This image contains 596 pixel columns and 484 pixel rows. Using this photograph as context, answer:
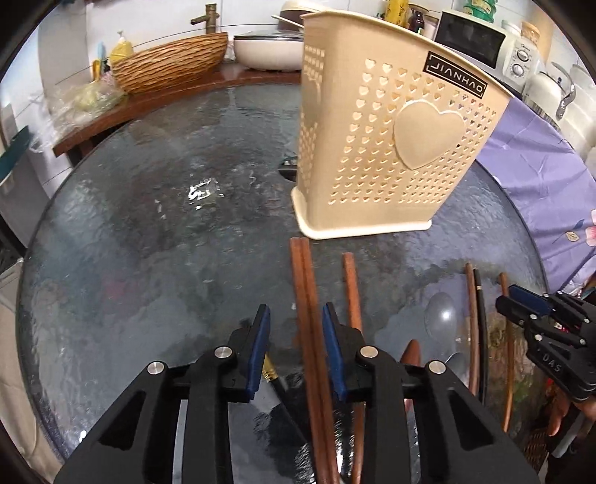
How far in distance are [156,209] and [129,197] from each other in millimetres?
51

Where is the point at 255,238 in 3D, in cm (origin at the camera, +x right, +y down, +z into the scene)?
(-3.3, -1.0, 18.0)

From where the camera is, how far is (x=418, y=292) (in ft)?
0.537

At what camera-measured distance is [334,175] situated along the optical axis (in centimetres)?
13.1

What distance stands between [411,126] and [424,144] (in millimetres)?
20

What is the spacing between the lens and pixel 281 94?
0.397 meters

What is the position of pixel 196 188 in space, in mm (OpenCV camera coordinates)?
(-102, -63, 208)

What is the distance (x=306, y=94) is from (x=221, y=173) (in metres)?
0.136

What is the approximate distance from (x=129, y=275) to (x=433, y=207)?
0.267 meters

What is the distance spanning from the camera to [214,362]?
70 mm

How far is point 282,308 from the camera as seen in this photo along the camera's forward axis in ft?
0.490

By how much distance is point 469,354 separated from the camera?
0.133m

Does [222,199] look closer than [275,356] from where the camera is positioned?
No

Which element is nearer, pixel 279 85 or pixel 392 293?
pixel 392 293

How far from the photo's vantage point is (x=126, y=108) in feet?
1.238

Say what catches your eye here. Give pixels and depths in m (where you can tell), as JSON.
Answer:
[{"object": "gold band", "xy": [269, 372]}, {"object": "round glass table", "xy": [149, 261]}, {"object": "beige perforated utensil holder", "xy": [391, 149], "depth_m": 0.117}, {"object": "wicker basket", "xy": [168, 63]}]

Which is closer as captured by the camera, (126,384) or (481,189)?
(126,384)

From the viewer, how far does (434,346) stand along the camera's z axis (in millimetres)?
139
